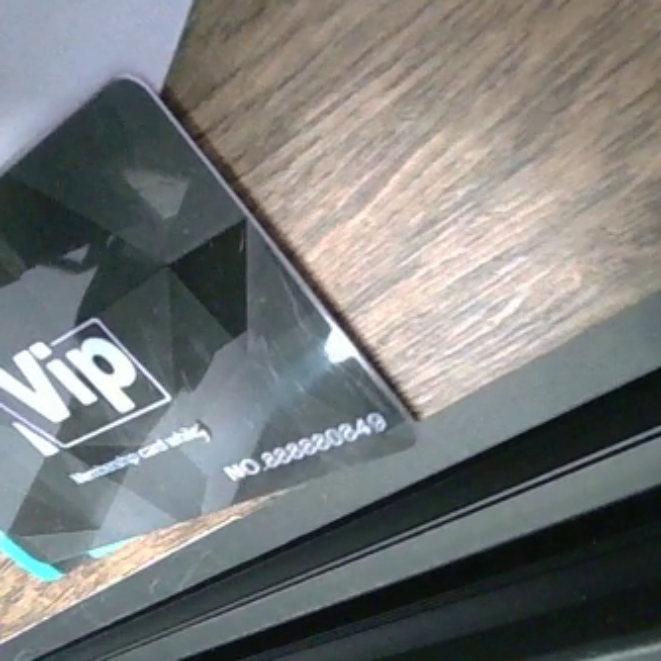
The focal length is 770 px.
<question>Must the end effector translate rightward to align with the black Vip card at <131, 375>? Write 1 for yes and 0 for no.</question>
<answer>0</answer>
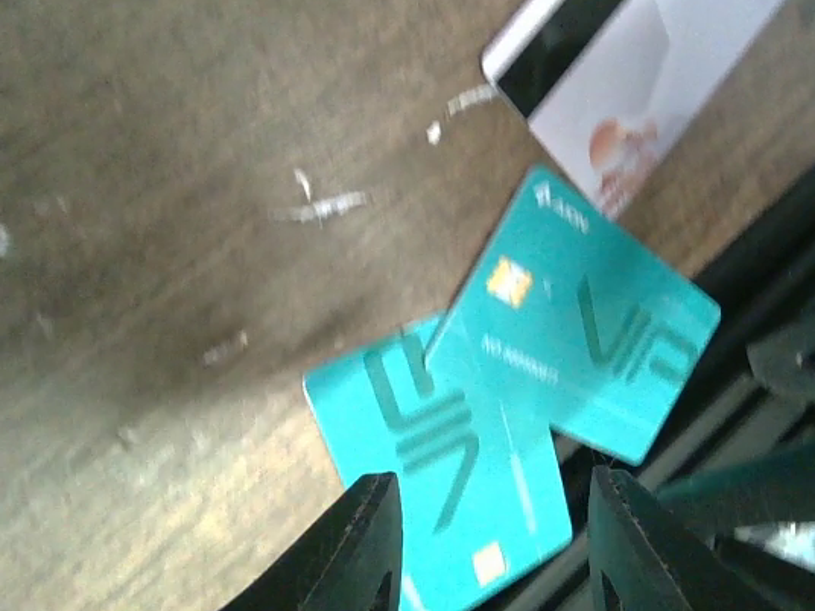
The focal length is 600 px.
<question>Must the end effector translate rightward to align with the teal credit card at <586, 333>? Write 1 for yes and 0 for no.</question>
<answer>1</answer>
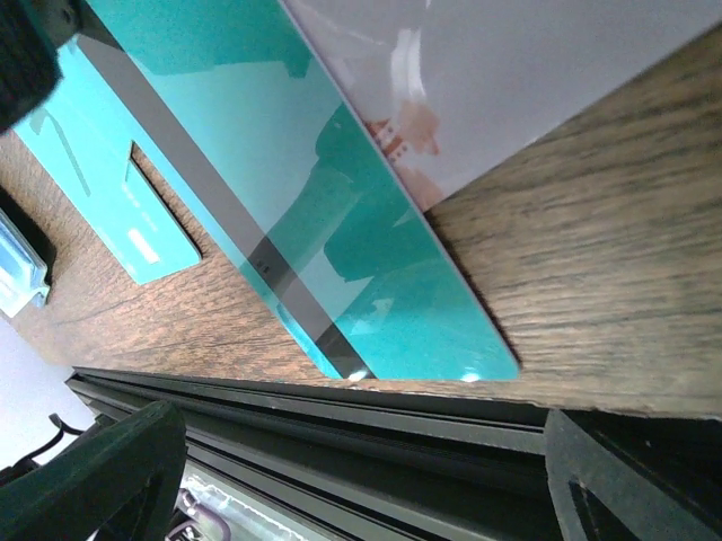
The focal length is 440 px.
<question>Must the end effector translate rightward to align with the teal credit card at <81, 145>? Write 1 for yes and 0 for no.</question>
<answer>0</answer>
